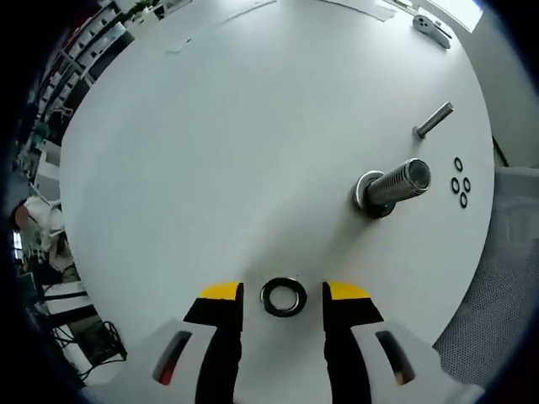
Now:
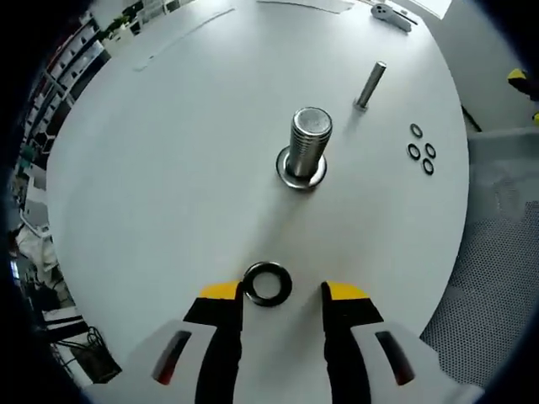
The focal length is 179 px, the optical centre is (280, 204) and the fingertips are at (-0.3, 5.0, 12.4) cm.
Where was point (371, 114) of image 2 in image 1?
[426, 144]
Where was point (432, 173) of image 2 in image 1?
[465, 207]
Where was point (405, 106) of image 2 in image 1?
[451, 137]
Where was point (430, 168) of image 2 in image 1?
[465, 202]
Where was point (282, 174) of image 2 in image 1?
[357, 200]
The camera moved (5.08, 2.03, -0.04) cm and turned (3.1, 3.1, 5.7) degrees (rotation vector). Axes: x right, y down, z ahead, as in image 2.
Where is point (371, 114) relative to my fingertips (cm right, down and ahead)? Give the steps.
Same point in image 1: (426, 144)
Lens distortion: too large to triangulate
Depth by eye ≈ 15.1 cm
Right of the camera ≈ 9.5 cm
Down from the camera ≈ -9.4 cm
From the fingertips = (right, down, depth) − fingertips = (9.5, -9.4, 15.1) − (-0.3, 5.0, 12.4) = (9.8, -14.4, 2.7) cm
Between the fingers? no
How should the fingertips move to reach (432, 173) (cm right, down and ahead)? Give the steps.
Same point in image 1: (465, 207)
Lens distortion: noticeable, but triangulation still works here
Without the rotation = (465, 207) rotated by (-3.1, -3.1, -5.7) degrees = (446, 199)
Shift in y = 199 − 173 = 26 px
Pixels from centre = 199 − 204 = -5 px
Depth = (focal length × move down − pixels from centre × move ahead) ÷ shift = (179 × 2.03 − (-5) × (-0.04)) ÷ 26 = (363.37 − 0.2) ÷ 26 = 363.17 ÷ 26 = 14.0 cm
Right of the camera ≈ 16.6 cm
Down from the camera ≈ -3.3 cm
From the fingertips = (right, down, depth) − fingertips = (16.6, -3.3, 14.0) − (-0.3, 5.0, 12.4) = (16.9, -8.3, 1.6) cm
Between the fingers? no
